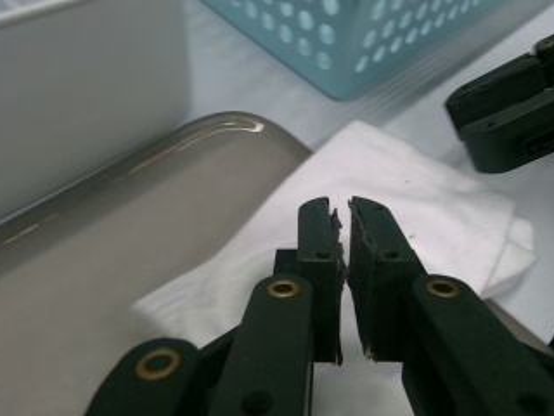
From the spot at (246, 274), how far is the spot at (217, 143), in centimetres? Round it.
9
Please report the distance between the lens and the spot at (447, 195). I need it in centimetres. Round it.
16
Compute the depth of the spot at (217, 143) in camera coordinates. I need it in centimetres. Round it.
19
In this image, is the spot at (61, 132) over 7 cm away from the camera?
yes
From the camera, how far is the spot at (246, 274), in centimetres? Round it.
12
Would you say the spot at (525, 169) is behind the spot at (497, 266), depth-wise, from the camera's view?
yes
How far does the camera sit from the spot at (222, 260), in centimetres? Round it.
13
